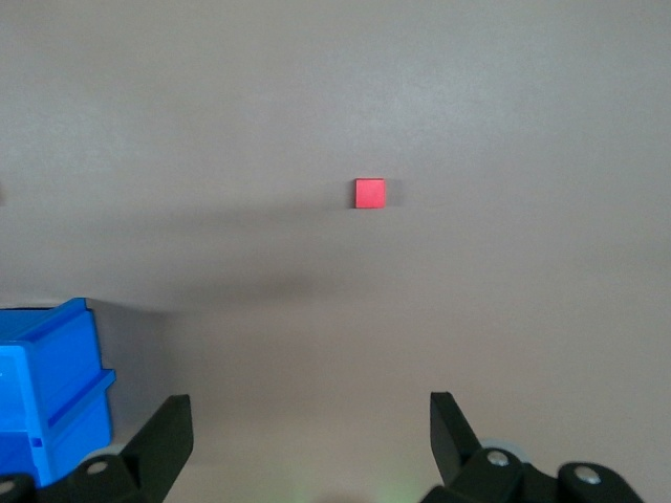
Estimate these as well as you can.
What's the length of the vector from the spot at pixel (47, 62) to the spot at pixel (92, 476) (centimeters)?
~59.0 cm.
Please compare the spot at pixel (105, 370) and the spot at pixel (524, 90) and say which is nearer to the camera.
The spot at pixel (524, 90).
what depth is the spot at pixel (624, 100) at
Report lengths in centimeters.
~49.2 cm.
checking depth order, the spot at pixel (92, 476) or the spot at pixel (563, 212) nearer the camera?
The spot at pixel (92, 476).
